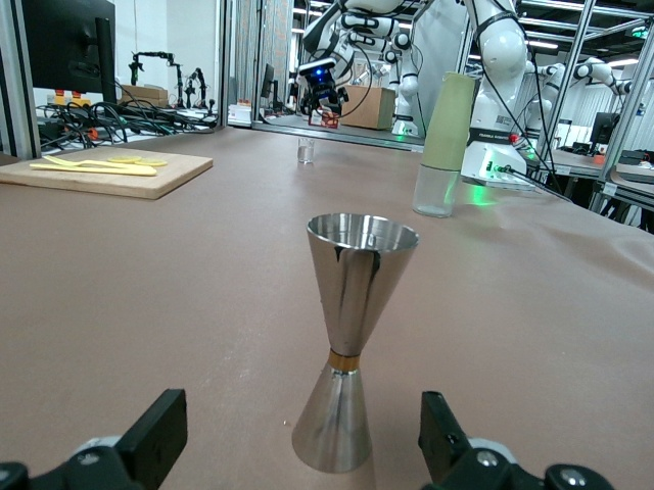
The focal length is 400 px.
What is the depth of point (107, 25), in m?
1.272
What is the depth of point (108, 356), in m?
0.244
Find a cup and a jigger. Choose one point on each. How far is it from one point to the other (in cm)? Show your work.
Cup: pixel (305, 143), depth: about 113.0 cm
Jigger: pixel (362, 252), depth: about 14.4 cm
Gap in the image plane: about 31.6 cm
Depth gap = 113.0 - 14.4 = 98.6 cm
Total distance = sqrt(gap in the image plane^2 + depth gap^2) = sqrt(31.6^2 + 98.6^2) = 103.5 cm
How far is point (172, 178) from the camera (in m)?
0.649
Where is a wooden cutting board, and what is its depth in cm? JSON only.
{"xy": [182, 167], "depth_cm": 73.4}
